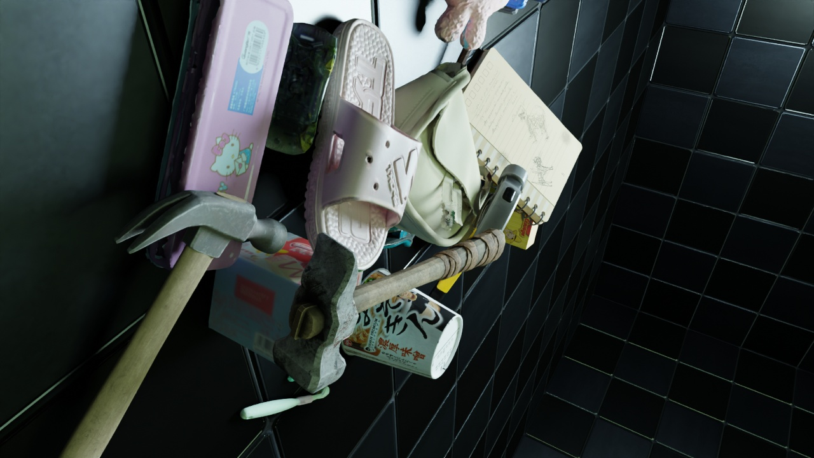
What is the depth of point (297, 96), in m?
0.46
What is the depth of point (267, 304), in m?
0.48
